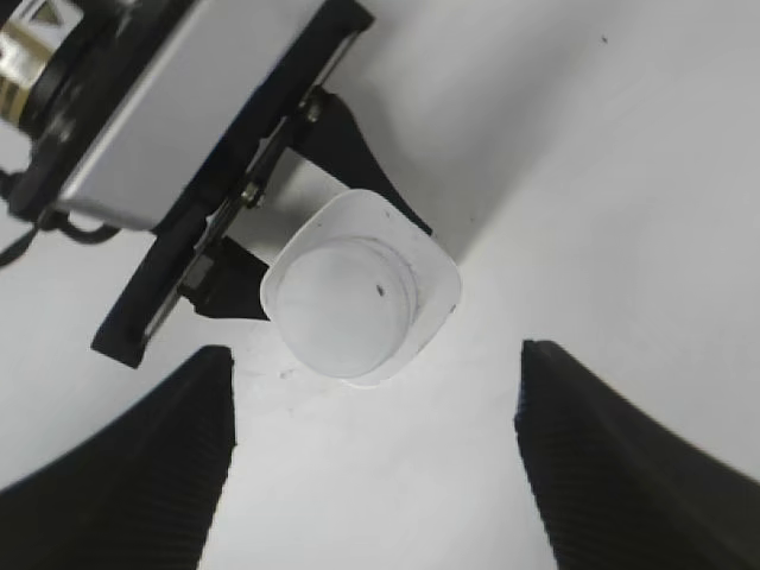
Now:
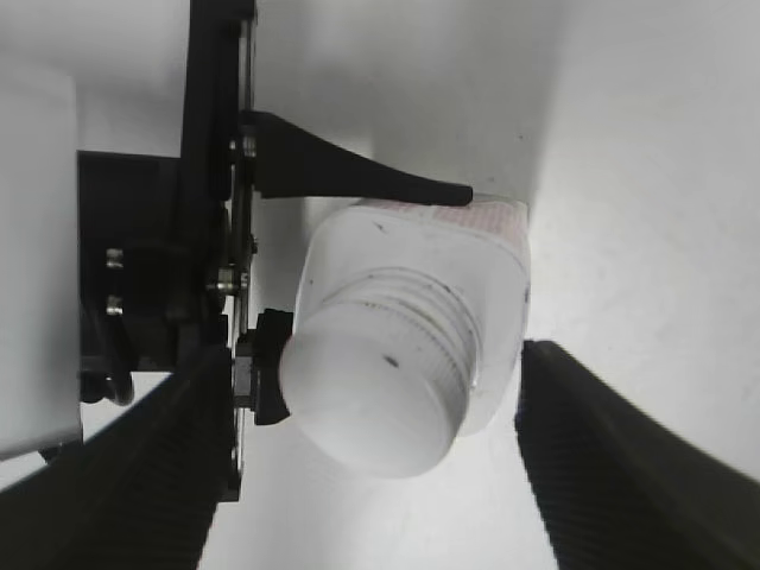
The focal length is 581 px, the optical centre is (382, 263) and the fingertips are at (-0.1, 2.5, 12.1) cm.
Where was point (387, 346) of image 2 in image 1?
[382, 280]
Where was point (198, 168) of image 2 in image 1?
[272, 104]
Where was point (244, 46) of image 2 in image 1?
[344, 44]
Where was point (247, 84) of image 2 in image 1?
[330, 70]
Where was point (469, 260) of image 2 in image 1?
[432, 265]
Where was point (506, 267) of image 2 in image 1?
[452, 282]
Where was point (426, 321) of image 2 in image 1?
[402, 282]
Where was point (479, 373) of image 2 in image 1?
[407, 337]
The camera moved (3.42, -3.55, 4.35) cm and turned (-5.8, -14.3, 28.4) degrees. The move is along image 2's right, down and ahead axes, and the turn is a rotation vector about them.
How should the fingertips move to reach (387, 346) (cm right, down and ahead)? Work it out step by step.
Match in image 1: (382, 280)
Lens distortion: small
Without the rotation = (382, 280) rotated by (5.8, 14.3, -28.4) degrees = (518, 184)
Parallax in y = 184 - 346 = -162 px
Pixels from centre = 184 - 263 = -79 px
Depth = (focal length · move down - pixels from centre · move ahead) / parallax = (581 · (-3.55) - (-79) · 4.35) / (-162) = (-2062.55 - (-343.65)) / (-162) = -1718.9 / (-162) = 10.6 cm
Right of the camera = (x - centre x) · depth / focal length = (387 - 382) · 10.6 / 581 = 0.1 cm
Down from the camera = (y - centre y) · depth / focal length = (346 - 263) · 10.6 / 581 = 1.5 cm
From the fingertips = (right, down, depth) - fingertips = (0.1, 1.5, 10.6) - (-0.1, 2.5, 12.1) = (0.2, -1.0, -1.5) cm
Between the fingers? maybe
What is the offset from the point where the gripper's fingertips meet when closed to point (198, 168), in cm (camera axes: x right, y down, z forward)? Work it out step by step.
Match in image 1: (272, 104)
Lens distortion: small
Without the rotation = (272, 104) rotated by (5.8, 14.3, -28.4) degrees = (335, 84)
Parallax in x = 335 - 198 = 137 px
Pixels from centre = 335 - 382 = -47 px
Depth = (focal length · move right - pixels from centre · move ahead) / parallax = (581 · 3.42 - (-47) · 4.35) / 137 = (1987.02 - (-204.45)) / 137 = 2191.47 / 137 = 16.0 cm
Right of the camera = (x - centre x) · depth / focal length = (198 - 382) · 16.0 / 581 = -5.1 cm
Down from the camera = (y - centre y) · depth / focal length = (168 - 263) · 16.0 / 581 = -2.6 cm
From the fingertips = (right, down, depth) - fingertips = (-5.1, -2.6, 16.0) - (-0.1, 2.5, 12.1) = (-5.0, -5.1, 3.9) cm
Between the fingers? no
